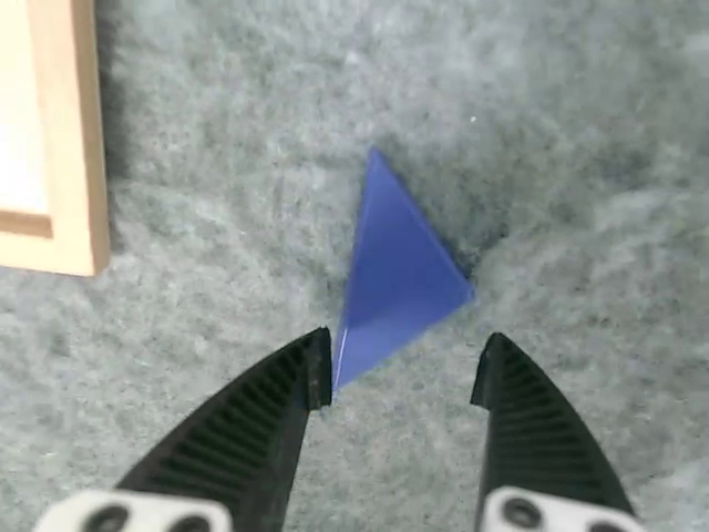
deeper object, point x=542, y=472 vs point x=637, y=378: Point x=637, y=378.
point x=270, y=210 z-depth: 13.3 centimetres.
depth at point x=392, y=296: 13.7 centimetres.
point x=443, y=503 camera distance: 17.2 centimetres.
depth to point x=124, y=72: 12.0 centimetres.
